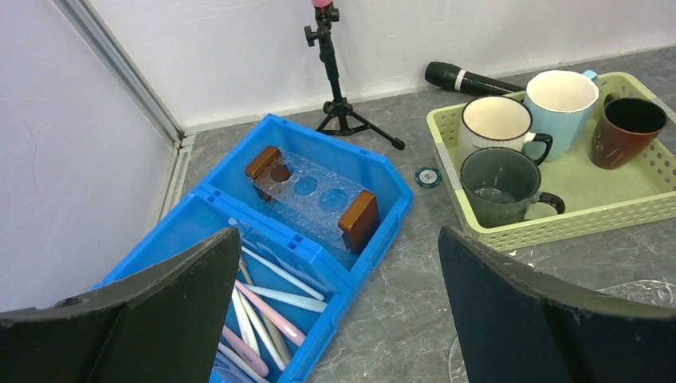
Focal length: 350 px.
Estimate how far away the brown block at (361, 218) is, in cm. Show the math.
True size ≈ 7.1 cm
Edge pixels: (345, 244), (375, 198)
Apparent size = √((375 - 345)² + (244 - 198)²) = 55 px
Depth = focal length · true size / apparent size = 350 · 7.1 / 55 = 45.2 cm
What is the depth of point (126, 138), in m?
0.596
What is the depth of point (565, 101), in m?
0.434
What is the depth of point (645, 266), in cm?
40.9
